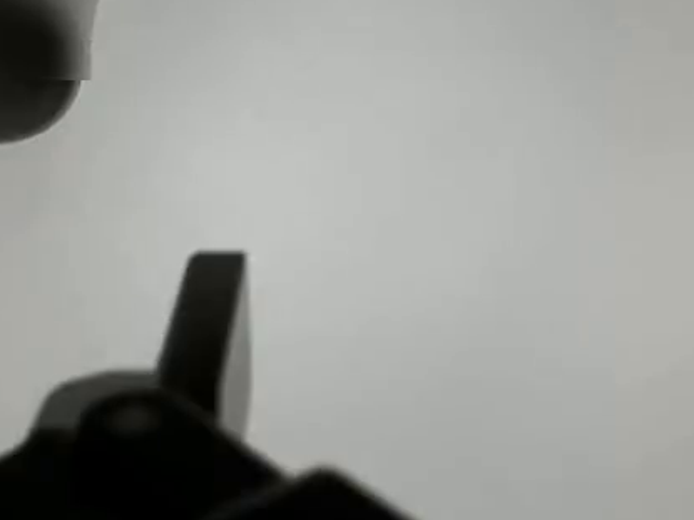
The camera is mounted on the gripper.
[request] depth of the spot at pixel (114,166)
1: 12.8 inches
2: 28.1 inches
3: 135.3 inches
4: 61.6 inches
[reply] 2
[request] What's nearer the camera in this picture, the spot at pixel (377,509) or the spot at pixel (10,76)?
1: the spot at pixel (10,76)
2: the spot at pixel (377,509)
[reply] 2
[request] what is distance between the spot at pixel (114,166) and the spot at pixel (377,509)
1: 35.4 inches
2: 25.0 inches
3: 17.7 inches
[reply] 2
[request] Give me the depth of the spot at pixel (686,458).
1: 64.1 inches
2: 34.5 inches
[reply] 2
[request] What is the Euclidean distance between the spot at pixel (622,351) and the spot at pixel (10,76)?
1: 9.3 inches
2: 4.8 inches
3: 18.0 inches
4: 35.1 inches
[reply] 3
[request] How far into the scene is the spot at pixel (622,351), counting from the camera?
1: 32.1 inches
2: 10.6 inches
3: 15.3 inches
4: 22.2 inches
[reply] 1
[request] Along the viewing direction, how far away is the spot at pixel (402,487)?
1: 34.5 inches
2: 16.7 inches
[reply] 1
